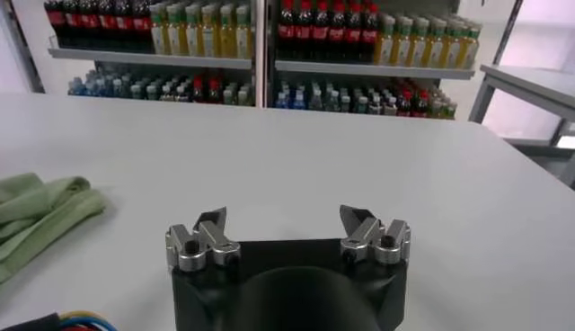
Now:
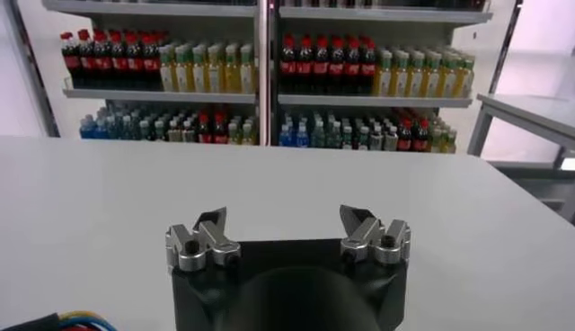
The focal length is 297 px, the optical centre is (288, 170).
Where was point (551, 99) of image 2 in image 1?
[557, 72]
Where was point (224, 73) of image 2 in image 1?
[218, 36]
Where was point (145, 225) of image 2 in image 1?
[132, 180]
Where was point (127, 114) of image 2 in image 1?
[117, 78]
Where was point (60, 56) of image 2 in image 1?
[43, 11]
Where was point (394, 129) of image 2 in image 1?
[394, 100]
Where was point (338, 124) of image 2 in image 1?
[336, 94]
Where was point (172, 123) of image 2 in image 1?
[164, 88]
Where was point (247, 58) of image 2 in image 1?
[243, 19]
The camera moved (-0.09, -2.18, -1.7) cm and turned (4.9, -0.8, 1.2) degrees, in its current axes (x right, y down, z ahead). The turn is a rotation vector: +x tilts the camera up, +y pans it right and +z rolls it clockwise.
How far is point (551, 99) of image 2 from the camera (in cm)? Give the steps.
Same point in image 1: (557, 72)
Lens distortion: small
Without the rotation = (557, 72) rotated by (-4.9, 0.8, -1.2) degrees = (556, 93)
Shift in y = 93 − 99 = -6 px, too small to triangulate
Depth by eye ≈ 113.3 cm
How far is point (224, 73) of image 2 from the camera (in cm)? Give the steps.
Same point in image 1: (218, 36)
Lens distortion: small
Without the rotation = (218, 36) rotated by (-4.9, 0.8, -1.2) degrees = (222, 67)
Shift in y = 67 − 73 = -6 px, too small to triangulate
Depth by eye ≈ 134.4 cm
